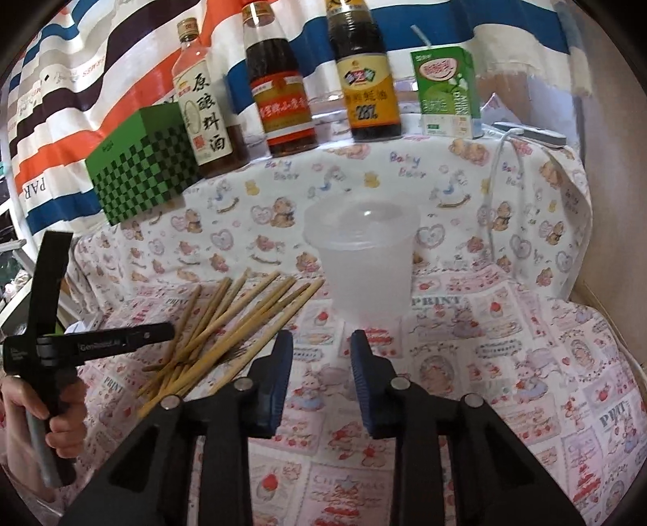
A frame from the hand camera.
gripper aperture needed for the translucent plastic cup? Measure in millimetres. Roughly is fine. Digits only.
74
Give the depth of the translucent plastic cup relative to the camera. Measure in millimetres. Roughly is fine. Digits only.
163
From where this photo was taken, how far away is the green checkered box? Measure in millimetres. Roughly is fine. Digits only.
227
